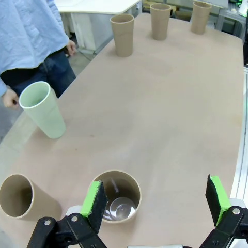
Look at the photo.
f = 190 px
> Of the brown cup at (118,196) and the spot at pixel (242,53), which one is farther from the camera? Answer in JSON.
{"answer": "spot at pixel (242,53)"}
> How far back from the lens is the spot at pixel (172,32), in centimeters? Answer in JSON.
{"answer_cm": 83.0}
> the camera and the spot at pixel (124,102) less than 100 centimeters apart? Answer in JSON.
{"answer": true}
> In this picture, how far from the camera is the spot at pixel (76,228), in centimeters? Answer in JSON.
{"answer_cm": 8.4}
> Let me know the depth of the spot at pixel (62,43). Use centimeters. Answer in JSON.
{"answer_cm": 76.2}
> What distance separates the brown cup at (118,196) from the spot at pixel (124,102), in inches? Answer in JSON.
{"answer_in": 11.6}
